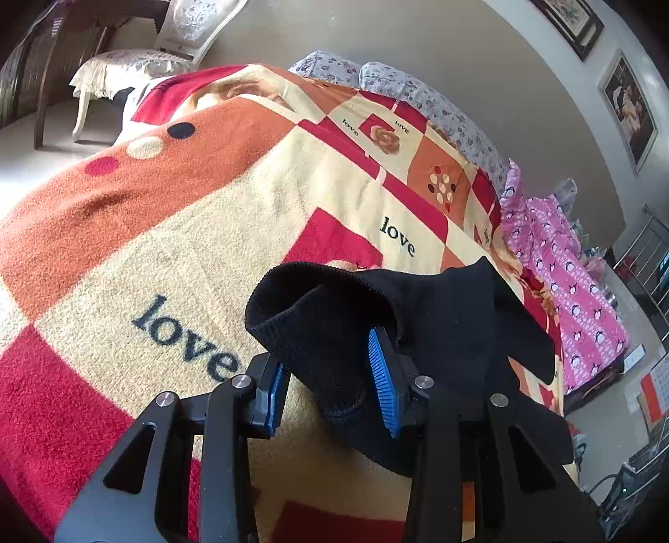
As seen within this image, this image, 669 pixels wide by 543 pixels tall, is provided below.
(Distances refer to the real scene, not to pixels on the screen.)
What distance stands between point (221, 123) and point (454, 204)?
71.9 centimetres

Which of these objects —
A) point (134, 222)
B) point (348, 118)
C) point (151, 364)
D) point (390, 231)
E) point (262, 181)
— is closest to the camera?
point (151, 364)

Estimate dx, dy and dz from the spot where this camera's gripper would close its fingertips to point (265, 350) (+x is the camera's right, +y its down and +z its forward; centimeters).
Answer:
(-3.5, 0.7, 0.0)

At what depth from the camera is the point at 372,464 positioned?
0.113 metres

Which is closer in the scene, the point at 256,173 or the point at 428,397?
the point at 428,397

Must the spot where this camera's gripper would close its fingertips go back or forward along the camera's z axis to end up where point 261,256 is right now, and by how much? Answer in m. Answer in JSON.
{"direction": "forward", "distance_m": 0.046}

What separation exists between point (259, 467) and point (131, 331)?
0.084m

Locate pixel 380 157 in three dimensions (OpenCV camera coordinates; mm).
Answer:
(124, -292, 600)

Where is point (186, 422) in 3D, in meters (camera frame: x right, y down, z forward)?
(-0.045, 0.046, 0.060)

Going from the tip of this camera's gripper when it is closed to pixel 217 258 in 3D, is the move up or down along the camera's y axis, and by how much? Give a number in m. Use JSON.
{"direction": "up", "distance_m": 0.044}

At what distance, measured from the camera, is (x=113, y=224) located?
115mm

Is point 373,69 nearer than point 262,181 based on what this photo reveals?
No

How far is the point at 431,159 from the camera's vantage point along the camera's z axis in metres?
0.736

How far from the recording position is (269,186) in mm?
235

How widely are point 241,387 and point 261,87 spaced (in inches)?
23.07

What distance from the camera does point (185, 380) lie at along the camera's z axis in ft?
0.310

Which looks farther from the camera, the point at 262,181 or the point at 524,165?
the point at 524,165

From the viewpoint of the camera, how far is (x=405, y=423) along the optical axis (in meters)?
0.062

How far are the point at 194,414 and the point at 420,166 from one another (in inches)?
31.47

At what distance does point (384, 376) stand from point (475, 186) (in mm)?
981

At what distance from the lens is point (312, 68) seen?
754 mm

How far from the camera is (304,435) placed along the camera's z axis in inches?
4.22

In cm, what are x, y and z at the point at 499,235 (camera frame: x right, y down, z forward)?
(74.4, -16.2, 95.5)

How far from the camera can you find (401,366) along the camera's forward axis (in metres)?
0.086

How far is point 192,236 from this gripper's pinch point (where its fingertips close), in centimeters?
10.9

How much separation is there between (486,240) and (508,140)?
0.741 metres

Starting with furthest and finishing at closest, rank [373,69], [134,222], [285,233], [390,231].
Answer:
[373,69]
[390,231]
[285,233]
[134,222]
